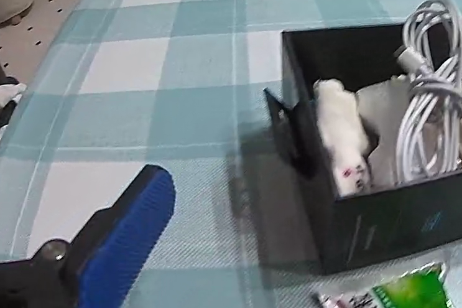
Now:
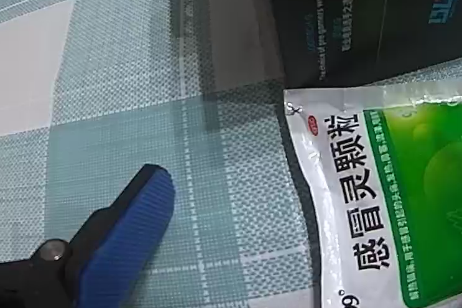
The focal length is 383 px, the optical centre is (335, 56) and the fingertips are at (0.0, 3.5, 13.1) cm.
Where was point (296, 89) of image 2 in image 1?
[329, 275]
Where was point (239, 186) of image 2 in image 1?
out of view
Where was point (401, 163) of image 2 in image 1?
out of view
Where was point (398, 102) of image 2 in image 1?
[397, 279]
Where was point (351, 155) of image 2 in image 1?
out of view
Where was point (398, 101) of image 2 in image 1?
[397, 278]
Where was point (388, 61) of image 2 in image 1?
[392, 251]
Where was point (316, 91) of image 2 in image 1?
[343, 278]
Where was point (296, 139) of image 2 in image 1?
out of view
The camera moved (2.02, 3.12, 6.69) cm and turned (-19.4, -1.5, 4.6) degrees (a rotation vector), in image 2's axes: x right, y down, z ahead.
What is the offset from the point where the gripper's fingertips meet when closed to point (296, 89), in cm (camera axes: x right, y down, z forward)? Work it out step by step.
In image 1: (329, 275)
Lens distortion: significant, but it mostly cancels in the depth
Corrected for the turn = (329, 275) rotated by (19.4, 1.5, -4.6) degrees = (350, 126)
Shift in x = 350 − 296 = 54 px
Pixels from centre = 350 − 335 = 15 px
Depth = (focal length × move right − pixels from centre × move ahead) / shift = (383 × 2.02 − 15 × 6.69) / 54 = (773.66 − 100.35) / 54 = 673.31 / 54 = 12.5 cm
Right of the camera = (x − centre x) × depth / focal length = (296 − 335) × 12.5 / 383 = -1.3 cm
Down from the camera = (y − centre y) × depth / focal length = (89 − 56) × 12.5 / 383 = 1.1 cm
Offset = (right, down, depth) − fingertips = (-1.3, 1.1, 12.5) − (0.0, 3.5, 13.1) = (-1.3, -2.4, -0.6) cm
Would the fingertips close on that exact spot? no
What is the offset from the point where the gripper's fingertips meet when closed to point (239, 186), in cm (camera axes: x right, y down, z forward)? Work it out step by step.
In image 1: out of view, so can't triangulate
Estimated depth ≈ 11.3 cm
Right of the camera ≈ -3.0 cm
Down from the camera ≈ 4.1 cm
Offset = (right, down, depth) − fingertips = (-3.0, 4.1, 11.3) − (0.0, 3.5, 13.1) = (-3.0, 0.6, -1.8) cm
Would the fingertips close on that exact spot? maybe
